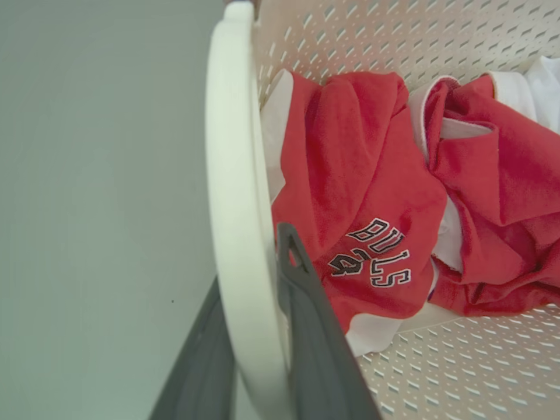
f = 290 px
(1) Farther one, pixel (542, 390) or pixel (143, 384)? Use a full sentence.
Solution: Between pixel (542, 390) and pixel (143, 384), the object deeper in the scene is pixel (143, 384).
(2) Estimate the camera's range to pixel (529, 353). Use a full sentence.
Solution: Measured from the camera, pixel (529, 353) is 17.0cm away.
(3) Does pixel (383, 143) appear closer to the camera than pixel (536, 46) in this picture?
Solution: Yes.
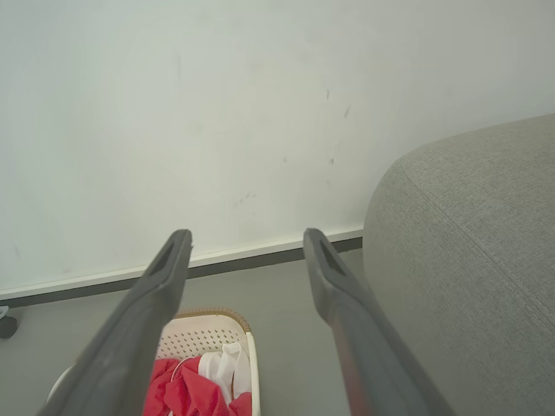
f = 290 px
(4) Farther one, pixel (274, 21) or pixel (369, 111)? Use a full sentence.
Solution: Between pixel (274, 21) and pixel (369, 111), the object deeper in the scene is pixel (369, 111).
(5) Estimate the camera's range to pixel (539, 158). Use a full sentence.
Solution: Measured from the camera, pixel (539, 158) is 29.1cm away.
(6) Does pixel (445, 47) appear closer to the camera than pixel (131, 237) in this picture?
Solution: Yes.
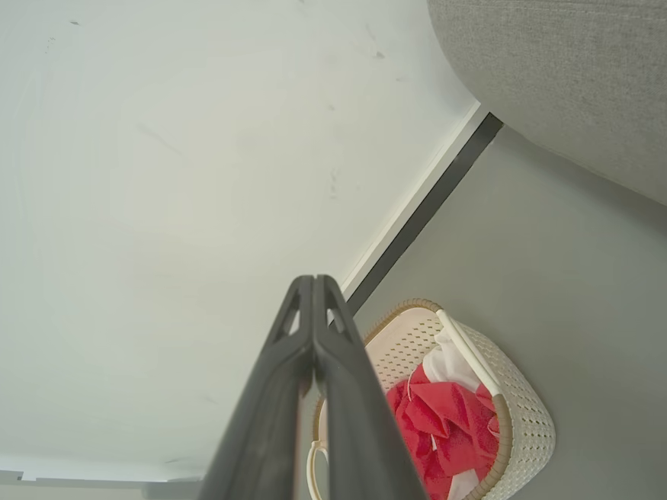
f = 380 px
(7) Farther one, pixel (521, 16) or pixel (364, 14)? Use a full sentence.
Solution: Between pixel (521, 16) and pixel (364, 14), the object deeper in the scene is pixel (364, 14).
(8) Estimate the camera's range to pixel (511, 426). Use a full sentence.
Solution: Measured from the camera, pixel (511, 426) is 32.2cm away.
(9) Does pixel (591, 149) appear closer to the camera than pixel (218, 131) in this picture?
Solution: Yes.
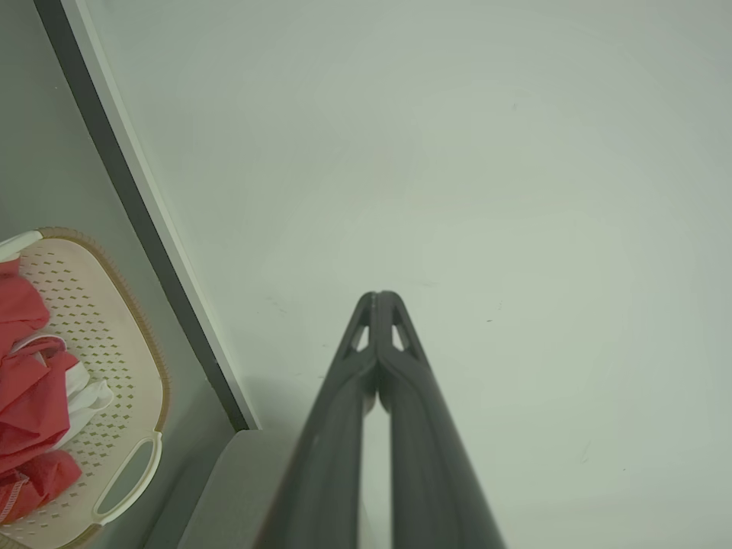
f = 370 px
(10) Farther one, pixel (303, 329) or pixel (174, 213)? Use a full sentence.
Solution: Between pixel (303, 329) and pixel (174, 213), the object deeper in the scene is pixel (303, 329).
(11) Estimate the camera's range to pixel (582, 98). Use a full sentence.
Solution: Measured from the camera, pixel (582, 98) is 47.3cm away.
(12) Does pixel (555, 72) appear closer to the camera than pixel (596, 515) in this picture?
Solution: Yes.
